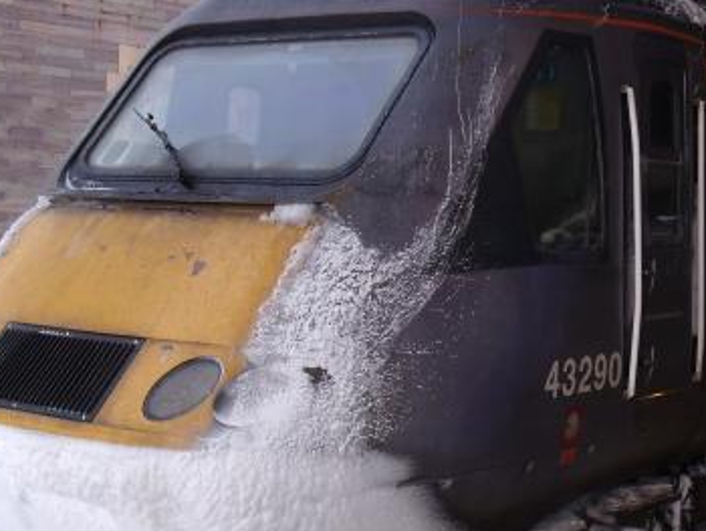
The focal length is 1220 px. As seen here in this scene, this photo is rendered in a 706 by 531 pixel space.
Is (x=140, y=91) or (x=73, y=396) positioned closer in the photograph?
(x=73, y=396)

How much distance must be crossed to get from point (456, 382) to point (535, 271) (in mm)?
586

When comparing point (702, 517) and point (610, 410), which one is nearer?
point (610, 410)

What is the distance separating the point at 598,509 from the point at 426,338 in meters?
1.41

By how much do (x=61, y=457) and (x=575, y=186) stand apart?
215 centimetres

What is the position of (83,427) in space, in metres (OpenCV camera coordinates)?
(-0.87, 0.53, 4.14)

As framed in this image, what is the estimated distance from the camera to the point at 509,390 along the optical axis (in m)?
4.42

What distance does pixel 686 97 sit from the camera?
535cm

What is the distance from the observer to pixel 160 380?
4091 mm

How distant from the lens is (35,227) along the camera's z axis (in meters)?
5.25

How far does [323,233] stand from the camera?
4.26 m

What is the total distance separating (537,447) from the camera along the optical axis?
179 inches

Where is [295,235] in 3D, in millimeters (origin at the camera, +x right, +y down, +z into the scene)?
(-192, -104, 4297)

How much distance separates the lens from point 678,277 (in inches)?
209

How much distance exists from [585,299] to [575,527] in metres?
0.95

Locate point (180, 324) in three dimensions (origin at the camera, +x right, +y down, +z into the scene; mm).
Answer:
(-570, 197, 4219)

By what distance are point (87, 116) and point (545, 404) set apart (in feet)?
39.1

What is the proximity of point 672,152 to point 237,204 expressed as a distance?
77.0 inches

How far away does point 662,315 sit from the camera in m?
5.19

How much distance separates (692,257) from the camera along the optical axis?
542 cm
